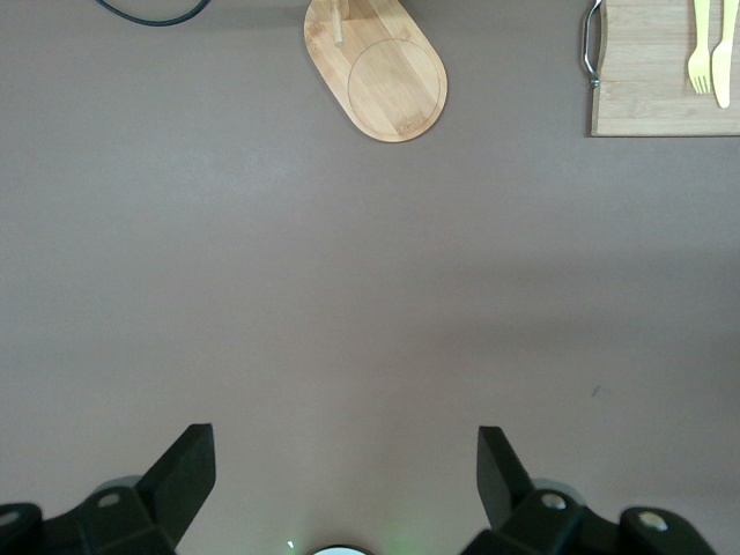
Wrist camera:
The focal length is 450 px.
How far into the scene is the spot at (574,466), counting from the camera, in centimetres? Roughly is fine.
The spot at (574,466) sits about 67 centimetres away.
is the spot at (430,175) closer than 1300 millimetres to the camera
Yep
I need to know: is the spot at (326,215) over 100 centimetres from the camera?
Nope
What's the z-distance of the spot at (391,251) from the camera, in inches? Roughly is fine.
The depth is 24 inches.
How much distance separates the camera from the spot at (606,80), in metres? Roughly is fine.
Somewhere near 0.57 metres.
